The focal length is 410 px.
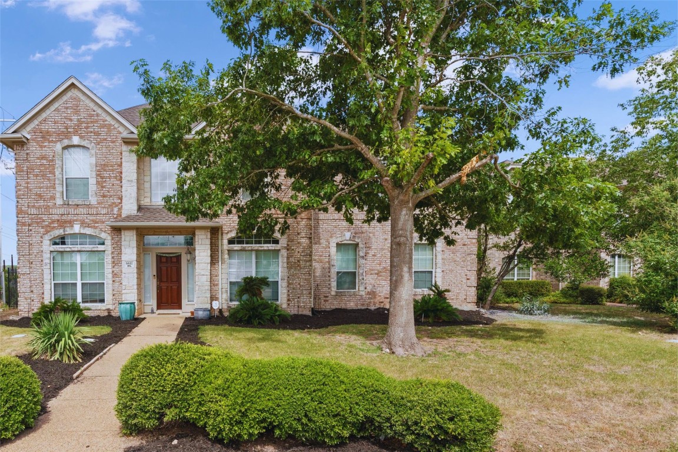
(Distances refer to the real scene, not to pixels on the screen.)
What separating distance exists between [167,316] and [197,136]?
652 cm

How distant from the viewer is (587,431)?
579 centimetres

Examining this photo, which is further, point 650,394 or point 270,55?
point 270,55

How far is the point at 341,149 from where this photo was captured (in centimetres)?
1066

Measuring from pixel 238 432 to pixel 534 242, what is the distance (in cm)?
1160

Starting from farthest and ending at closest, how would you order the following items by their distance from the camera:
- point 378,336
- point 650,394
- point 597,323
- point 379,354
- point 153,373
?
point 597,323 > point 378,336 > point 379,354 > point 650,394 > point 153,373

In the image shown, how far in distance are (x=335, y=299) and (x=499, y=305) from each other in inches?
402

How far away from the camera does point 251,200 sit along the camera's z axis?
10.9 meters

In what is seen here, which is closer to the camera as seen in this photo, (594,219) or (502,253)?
(594,219)

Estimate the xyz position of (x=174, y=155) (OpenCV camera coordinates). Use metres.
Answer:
(-4.23, -1.81, 10.51)

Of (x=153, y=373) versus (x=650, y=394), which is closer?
(x=153, y=373)

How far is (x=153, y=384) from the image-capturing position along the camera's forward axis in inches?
206

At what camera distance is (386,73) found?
9.52 meters

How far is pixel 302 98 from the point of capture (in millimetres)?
11617

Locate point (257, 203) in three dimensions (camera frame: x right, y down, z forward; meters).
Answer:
(-2.11, -0.59, 10.56)

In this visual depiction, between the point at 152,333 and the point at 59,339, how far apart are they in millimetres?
3041

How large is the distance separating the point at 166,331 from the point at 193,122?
616 cm

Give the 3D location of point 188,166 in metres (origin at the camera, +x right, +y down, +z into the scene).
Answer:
(-4.12, -1.61, 11.14)

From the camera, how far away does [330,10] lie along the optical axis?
34.8 ft

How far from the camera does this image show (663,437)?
570 centimetres

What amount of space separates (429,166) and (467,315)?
8.89m

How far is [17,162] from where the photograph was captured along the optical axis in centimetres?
1413

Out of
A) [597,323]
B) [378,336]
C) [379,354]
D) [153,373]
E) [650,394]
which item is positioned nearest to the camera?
[153,373]
